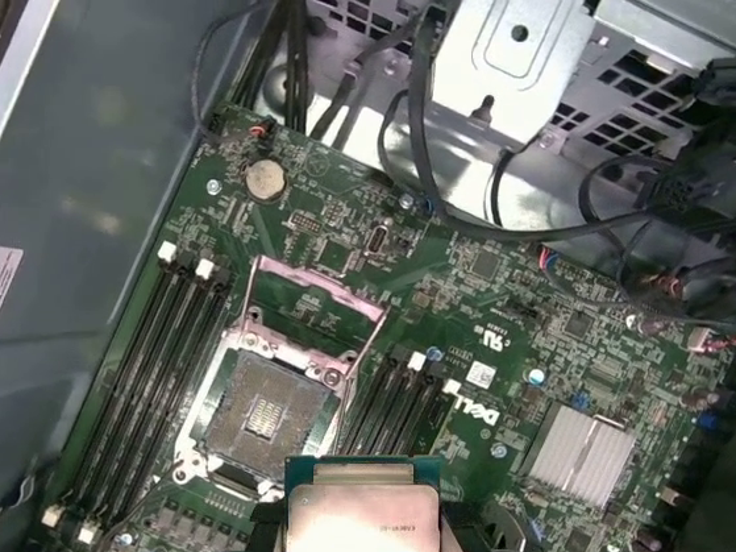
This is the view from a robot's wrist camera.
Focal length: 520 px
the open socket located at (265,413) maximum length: 12.5 cm
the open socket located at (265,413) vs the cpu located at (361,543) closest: the cpu
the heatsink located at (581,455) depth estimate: 26.9 cm
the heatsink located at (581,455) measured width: 4.7 cm
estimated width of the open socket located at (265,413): 7.6 cm
